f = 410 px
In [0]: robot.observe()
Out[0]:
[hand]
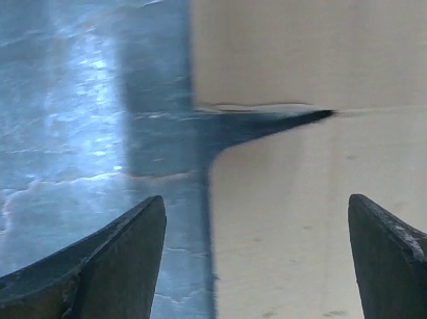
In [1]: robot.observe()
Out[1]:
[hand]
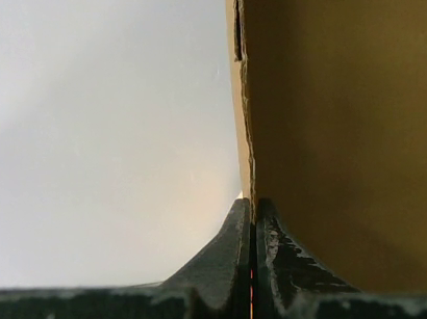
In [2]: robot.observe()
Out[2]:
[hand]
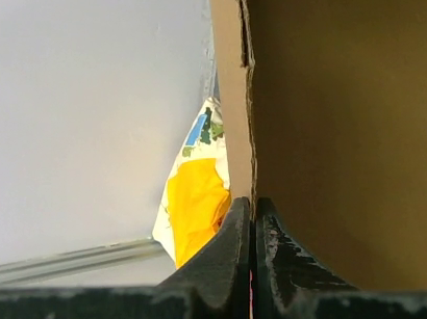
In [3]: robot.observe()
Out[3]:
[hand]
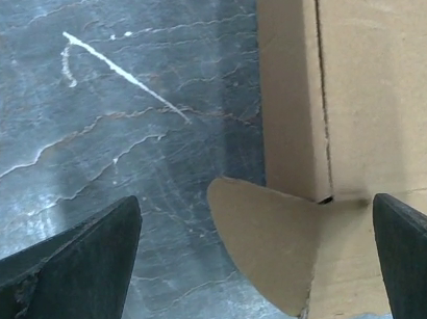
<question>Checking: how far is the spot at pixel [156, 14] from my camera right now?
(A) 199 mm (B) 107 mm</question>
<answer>(A) 199 mm</answer>
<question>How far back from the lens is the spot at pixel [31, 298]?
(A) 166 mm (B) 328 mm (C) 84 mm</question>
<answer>(C) 84 mm</answer>
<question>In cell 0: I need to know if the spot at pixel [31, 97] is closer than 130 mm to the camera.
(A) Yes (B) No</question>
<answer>(B) No</answer>
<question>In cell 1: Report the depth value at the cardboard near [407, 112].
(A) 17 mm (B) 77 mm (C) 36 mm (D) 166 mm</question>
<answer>(D) 166 mm</answer>
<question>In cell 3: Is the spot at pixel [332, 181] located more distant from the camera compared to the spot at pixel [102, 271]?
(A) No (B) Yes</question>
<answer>(B) Yes</answer>
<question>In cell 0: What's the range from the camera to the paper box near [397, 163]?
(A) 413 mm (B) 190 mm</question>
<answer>(B) 190 mm</answer>
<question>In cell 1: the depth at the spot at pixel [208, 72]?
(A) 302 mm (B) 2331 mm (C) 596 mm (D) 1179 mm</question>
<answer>(C) 596 mm</answer>
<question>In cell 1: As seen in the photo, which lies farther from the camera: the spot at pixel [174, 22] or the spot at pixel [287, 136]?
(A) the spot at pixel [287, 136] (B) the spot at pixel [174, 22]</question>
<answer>(B) the spot at pixel [174, 22]</answer>
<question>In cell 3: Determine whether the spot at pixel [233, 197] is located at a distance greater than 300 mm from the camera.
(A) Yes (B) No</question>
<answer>(B) No</answer>
